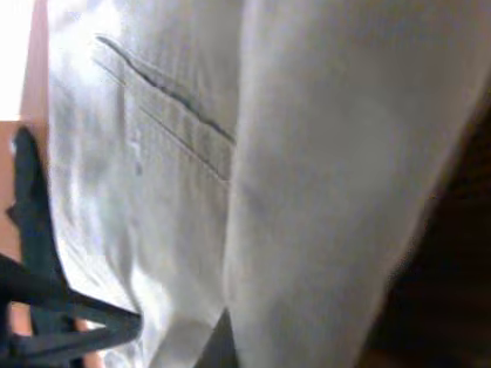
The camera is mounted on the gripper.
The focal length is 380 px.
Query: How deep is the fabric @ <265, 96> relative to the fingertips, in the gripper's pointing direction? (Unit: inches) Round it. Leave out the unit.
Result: 1
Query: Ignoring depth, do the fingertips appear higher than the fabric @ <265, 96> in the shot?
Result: no
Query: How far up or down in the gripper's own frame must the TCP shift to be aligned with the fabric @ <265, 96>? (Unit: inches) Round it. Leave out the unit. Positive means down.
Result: -2
